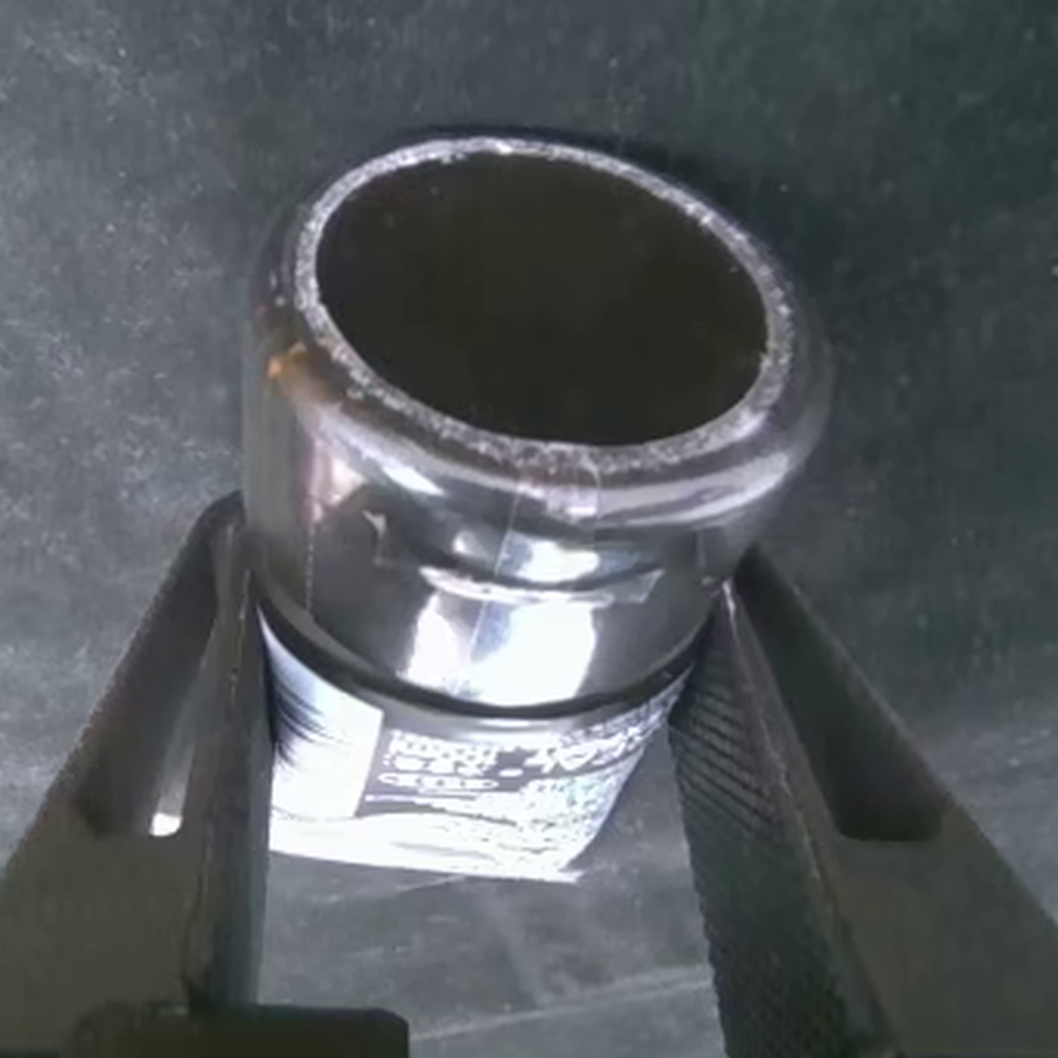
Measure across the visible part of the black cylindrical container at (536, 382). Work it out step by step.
Actual span ≈ 7.6 cm
Edge pixels: (488, 870), (561, 147)
Span in pixels = sqrt((561 - 488)^2 + (870 - 147)^2) = 727 px
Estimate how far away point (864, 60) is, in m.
0.089
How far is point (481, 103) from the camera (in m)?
0.093
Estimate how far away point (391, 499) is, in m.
0.074
